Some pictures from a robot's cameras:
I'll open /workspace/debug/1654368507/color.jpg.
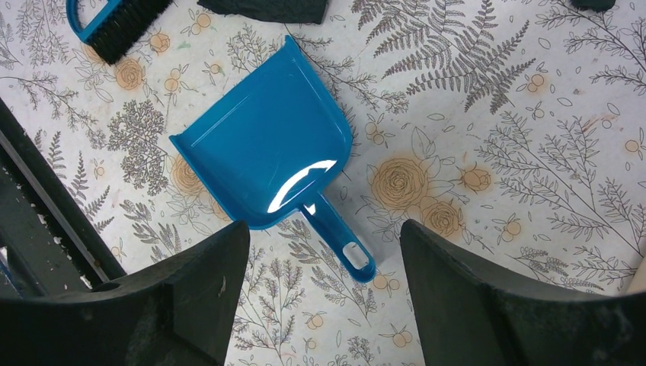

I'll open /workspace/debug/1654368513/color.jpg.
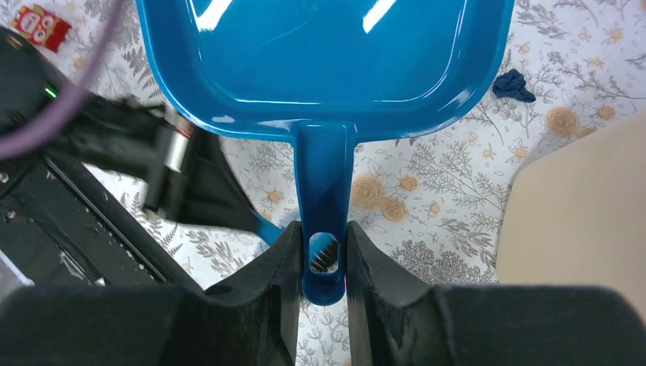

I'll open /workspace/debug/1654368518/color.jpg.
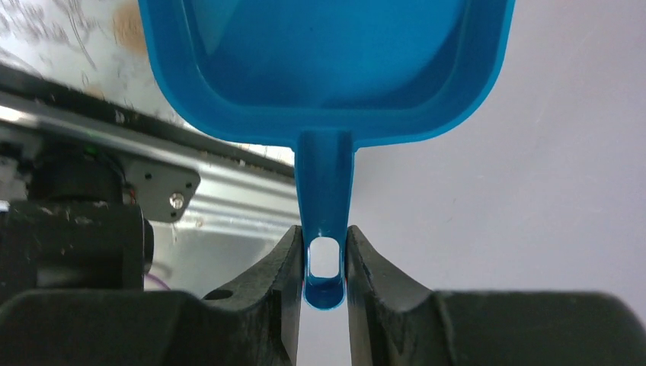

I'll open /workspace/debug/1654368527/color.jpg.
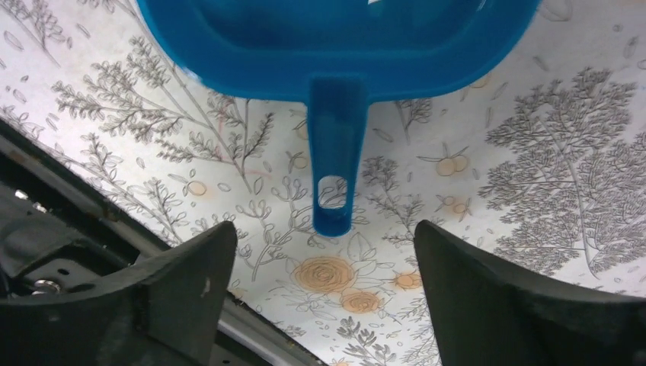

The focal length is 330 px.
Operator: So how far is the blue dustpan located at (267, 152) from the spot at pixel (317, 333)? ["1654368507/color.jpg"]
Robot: Roughly 6.0 inches
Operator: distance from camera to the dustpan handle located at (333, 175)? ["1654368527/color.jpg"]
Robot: Roughly 5.8 inches
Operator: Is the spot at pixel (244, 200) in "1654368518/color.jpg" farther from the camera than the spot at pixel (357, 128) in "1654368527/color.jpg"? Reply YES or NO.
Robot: YES
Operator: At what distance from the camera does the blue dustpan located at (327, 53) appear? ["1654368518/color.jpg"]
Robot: Roughly 4.6 inches
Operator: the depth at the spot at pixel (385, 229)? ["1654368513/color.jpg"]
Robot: Roughly 16.5 inches
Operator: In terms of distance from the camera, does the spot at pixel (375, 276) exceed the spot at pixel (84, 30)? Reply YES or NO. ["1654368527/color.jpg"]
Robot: YES
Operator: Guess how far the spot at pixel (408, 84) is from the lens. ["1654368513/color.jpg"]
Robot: Roughly 4.7 inches
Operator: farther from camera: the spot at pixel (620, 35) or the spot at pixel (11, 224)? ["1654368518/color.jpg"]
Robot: The spot at pixel (620, 35)
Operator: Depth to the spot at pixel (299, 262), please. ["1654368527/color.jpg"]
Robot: Roughly 8.0 inches
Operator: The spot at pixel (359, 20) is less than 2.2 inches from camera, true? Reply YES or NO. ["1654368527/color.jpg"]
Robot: NO
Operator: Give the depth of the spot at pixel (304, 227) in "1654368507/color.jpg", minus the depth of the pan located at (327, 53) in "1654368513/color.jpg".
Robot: 5.9 inches
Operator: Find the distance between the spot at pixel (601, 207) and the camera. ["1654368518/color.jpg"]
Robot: Roughly 11.2 inches
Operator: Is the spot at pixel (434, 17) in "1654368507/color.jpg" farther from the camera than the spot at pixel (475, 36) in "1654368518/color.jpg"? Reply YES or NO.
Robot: YES
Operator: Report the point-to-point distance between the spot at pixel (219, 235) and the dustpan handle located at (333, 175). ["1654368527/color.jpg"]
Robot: Roughly 2.1 inches
